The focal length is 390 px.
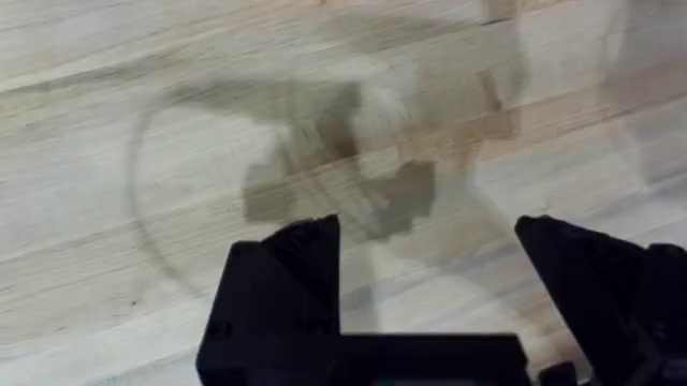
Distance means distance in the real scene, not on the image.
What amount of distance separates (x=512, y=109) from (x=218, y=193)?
12.54 inches

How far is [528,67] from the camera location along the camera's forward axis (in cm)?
41.6

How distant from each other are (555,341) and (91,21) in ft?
1.950

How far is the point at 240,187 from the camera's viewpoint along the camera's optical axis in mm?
380

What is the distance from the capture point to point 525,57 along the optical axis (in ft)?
1.357

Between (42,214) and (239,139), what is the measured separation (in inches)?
7.37

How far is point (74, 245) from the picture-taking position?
360 millimetres

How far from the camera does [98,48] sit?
0.340m

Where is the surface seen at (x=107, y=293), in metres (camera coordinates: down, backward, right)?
(0.092, -0.371, -0.221)

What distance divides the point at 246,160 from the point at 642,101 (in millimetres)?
448

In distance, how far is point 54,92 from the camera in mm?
339

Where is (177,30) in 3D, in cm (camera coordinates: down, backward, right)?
(-14.9, -34.9, -14.5)

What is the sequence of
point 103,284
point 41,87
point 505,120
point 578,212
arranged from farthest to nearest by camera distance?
point 578,212 → point 505,120 → point 103,284 → point 41,87

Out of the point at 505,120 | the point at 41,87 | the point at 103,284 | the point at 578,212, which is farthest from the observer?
the point at 578,212

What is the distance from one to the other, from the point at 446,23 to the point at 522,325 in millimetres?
352

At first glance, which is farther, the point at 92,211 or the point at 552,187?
the point at 552,187

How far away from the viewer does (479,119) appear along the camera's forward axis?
0.414m

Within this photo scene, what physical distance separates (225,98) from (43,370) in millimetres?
311

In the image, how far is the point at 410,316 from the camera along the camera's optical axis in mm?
434

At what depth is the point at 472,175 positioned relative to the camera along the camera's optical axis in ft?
1.386

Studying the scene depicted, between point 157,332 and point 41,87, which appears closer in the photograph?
point 41,87

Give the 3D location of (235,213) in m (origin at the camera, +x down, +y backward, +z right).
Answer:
(0.017, -0.383, -0.103)

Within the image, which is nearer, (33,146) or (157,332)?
(33,146)
